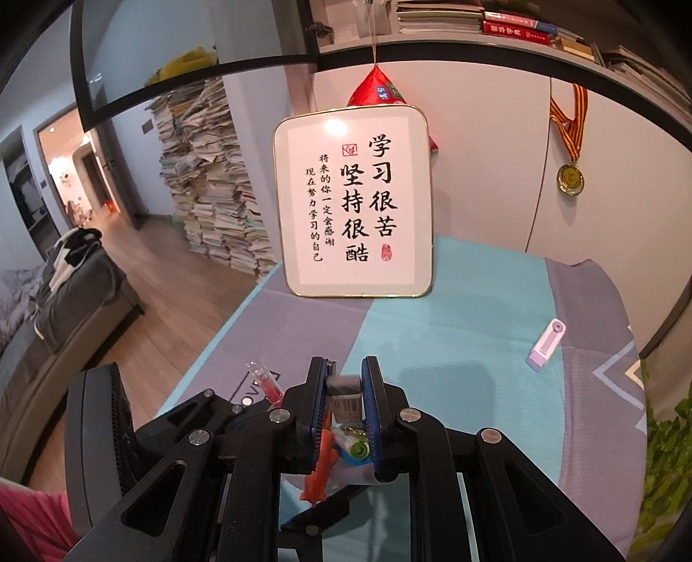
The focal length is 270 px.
Relative to the camera, is the spot at (411,246) farther off than the spot at (199,305)? True or false?
Answer: False
For the log: distance between the lilac eraser at (546,344) and the wooden floor at (172,311)?
Answer: 147.4 centimeters
What's the z-distance of the lilac eraser at (546,344) from the camera?
Answer: 23.2 centimeters
Please give distance of the spot at (148,230) from the spot at (411,246).
Answer: 289.0 centimeters
From the spot at (441,298), how far is the spot at (169,266)?
Answer: 179.0 centimeters
What's the depth to the wooden floor at (172,311)?
Answer: 118.8 centimeters
From this vantage point, how far off is the spot at (169,266)?
Answer: 152.6 centimeters
Tell me the distance from the viewpoint to the spot at (379,243).
Answer: 31.5 centimeters
